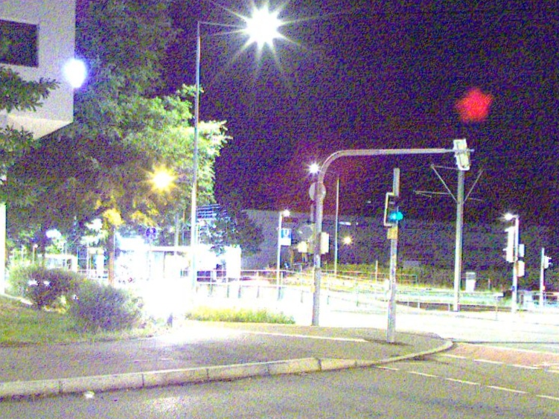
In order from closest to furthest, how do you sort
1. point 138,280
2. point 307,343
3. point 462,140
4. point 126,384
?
point 126,384 → point 307,343 → point 138,280 → point 462,140

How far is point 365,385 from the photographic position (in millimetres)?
9061

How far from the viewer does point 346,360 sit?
1120 cm

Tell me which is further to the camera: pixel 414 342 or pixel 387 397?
pixel 414 342

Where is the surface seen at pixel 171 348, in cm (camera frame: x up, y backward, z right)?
(-185, -999, -150)

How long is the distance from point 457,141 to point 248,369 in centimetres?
1881

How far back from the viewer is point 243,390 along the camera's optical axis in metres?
8.12

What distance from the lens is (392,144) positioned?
24.9 meters

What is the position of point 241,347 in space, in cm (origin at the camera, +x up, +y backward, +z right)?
(-193, -1062, -56)

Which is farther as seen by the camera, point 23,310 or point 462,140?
point 462,140

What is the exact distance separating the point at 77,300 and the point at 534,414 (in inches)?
283

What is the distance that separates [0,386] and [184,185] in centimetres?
2778

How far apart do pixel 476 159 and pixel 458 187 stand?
3713 millimetres

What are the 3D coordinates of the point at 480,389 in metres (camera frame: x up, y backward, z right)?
(-2.10, -9.25, 2.38)

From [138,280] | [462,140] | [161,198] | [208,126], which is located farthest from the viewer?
[208,126]

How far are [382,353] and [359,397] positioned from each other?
4.56m

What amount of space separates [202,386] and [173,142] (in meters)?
22.4

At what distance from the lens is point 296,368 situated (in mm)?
10325

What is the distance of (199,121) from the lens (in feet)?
107

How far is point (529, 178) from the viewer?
3905 cm

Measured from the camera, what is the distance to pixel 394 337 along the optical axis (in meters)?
15.0

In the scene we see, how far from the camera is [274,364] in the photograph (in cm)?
1011

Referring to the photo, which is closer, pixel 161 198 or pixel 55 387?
pixel 55 387
